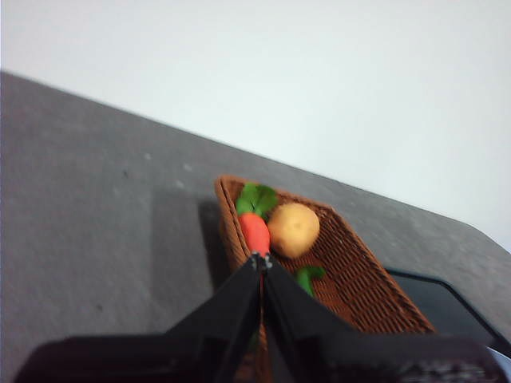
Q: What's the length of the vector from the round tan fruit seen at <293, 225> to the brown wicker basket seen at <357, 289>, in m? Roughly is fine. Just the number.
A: 0.10
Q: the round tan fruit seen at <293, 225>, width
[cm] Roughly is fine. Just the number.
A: 6
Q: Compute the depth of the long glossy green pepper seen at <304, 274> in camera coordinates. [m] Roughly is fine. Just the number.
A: 0.40
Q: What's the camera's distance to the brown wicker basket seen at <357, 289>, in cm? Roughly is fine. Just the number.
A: 42
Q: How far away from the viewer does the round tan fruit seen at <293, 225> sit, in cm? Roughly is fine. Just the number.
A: 42
